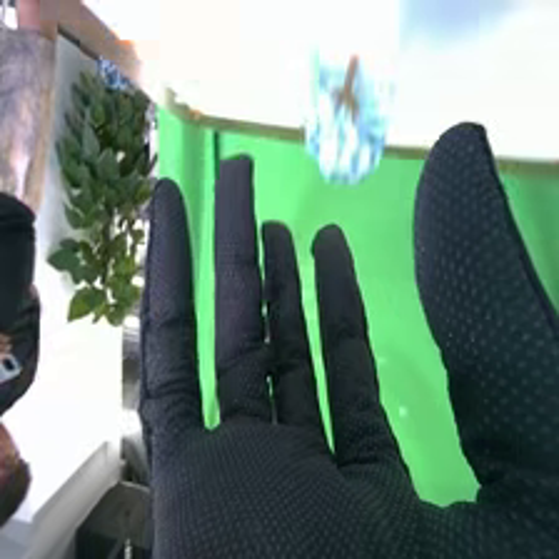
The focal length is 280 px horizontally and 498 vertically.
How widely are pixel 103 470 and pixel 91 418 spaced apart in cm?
42.3

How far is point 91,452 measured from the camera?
2.994 m

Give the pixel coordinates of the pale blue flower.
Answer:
[343,118]

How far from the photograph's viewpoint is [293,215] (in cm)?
108.4

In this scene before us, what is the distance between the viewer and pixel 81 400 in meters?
2.811

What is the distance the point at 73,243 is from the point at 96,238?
169 millimetres

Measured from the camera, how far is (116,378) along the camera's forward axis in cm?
330.7

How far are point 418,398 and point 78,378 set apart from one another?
10.002 feet

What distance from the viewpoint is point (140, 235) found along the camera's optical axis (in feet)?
9.104

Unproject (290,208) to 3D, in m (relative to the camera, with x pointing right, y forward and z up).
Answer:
(0.034, 1.085, 0.150)

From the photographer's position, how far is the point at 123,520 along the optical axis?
2.818 m

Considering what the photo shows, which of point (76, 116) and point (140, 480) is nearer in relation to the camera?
point (76, 116)

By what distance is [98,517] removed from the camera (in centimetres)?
286.7

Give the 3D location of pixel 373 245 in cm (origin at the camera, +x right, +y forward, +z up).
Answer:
(33.0, 102.1, 6.5)

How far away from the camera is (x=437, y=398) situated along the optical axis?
1044 mm

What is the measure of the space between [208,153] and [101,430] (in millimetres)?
2902

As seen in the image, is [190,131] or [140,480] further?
[140,480]

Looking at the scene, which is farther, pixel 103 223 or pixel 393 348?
pixel 103 223
